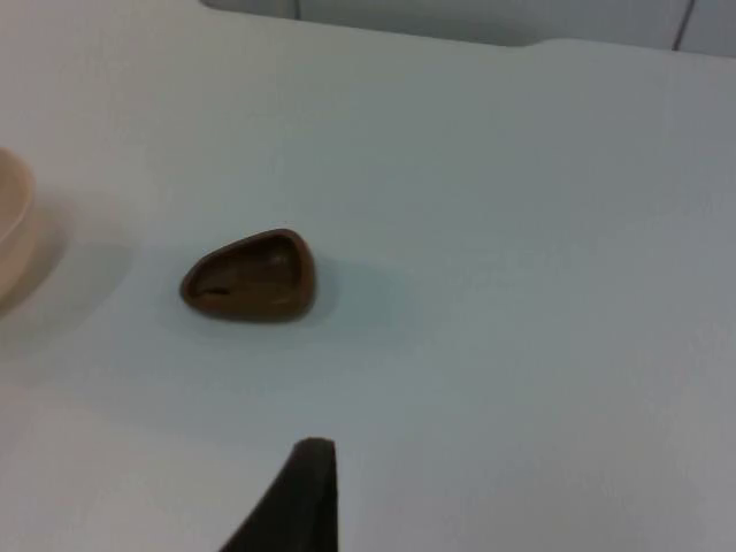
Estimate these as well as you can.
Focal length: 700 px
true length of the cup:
93 millimeters
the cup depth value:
506 millimeters
